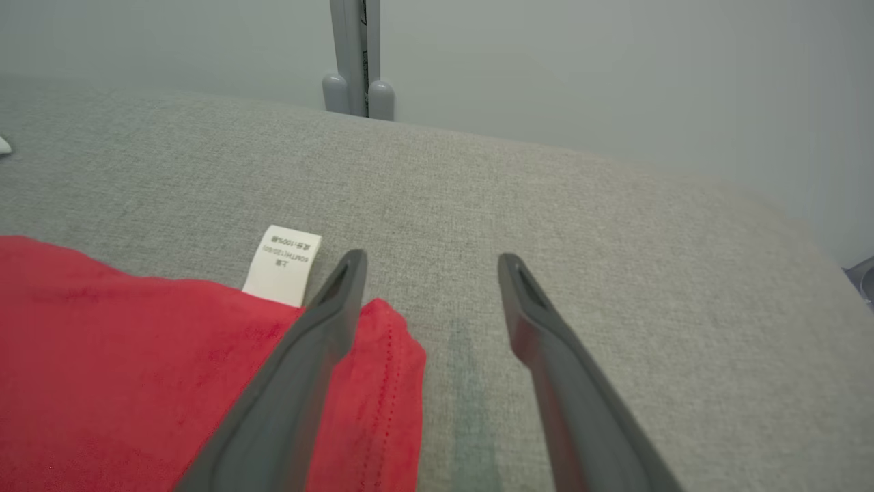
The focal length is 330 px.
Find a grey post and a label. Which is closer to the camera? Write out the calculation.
Grey post: at (354, 62), depth ≈ 47.7 cm
Label: at (283, 265), depth ≈ 13.8 cm
Depths: 13.8 < 47.7
Answer: label
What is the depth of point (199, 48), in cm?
47.8
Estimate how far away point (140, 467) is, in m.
0.10
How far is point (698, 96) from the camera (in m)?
0.45
